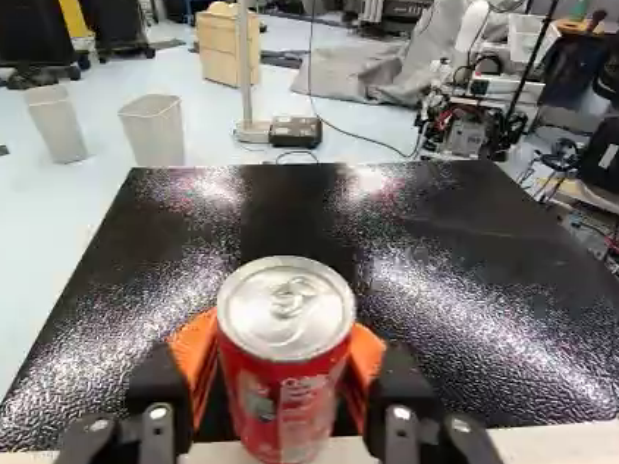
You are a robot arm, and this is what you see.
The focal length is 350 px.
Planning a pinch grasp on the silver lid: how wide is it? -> 6 centimetres.
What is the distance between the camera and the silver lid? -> 15 centimetres.
